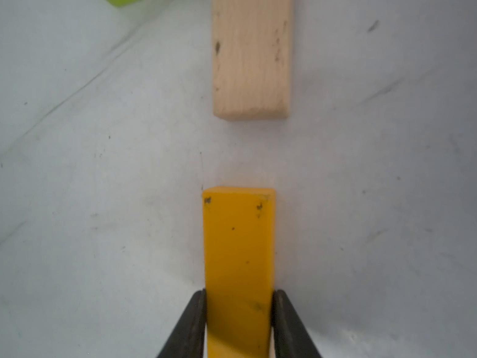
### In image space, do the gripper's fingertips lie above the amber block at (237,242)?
No

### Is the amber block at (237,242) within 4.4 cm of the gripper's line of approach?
Yes

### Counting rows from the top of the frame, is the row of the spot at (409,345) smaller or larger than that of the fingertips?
Larger

